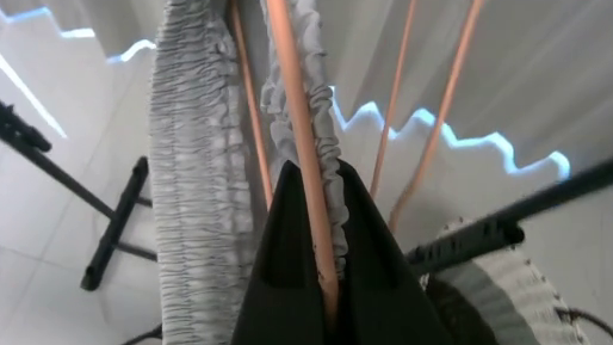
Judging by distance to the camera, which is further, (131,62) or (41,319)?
(131,62)

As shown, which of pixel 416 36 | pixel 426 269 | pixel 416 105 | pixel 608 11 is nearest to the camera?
pixel 426 269

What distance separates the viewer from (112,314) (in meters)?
1.00

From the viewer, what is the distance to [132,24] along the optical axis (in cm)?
121.3

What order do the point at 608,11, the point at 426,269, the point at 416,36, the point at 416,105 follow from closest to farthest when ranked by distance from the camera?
the point at 426,269 → the point at 608,11 → the point at 416,36 → the point at 416,105

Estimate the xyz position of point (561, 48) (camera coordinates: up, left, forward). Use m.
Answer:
(0.278, -0.569, 0.902)

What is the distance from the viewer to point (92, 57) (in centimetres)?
127.4

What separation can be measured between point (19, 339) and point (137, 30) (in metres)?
0.97

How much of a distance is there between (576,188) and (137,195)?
107.6cm

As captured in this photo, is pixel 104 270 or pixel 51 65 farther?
pixel 51 65

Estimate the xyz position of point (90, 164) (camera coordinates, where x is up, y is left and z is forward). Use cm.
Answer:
(2.6, 66.6, 114.3)

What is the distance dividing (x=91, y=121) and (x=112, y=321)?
2.043ft

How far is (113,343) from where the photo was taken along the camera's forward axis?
0.97 metres

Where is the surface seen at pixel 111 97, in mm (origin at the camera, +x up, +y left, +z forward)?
(248, 644, 1234)

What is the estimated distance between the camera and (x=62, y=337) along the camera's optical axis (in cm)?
96.0

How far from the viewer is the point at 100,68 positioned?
1.26 meters

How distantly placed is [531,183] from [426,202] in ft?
1.21

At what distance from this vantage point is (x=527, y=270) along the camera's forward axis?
0.73 meters

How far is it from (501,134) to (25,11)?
5.422 ft

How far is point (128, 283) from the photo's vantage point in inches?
40.50

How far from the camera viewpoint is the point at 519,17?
86.1cm

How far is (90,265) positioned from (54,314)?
0.16 m
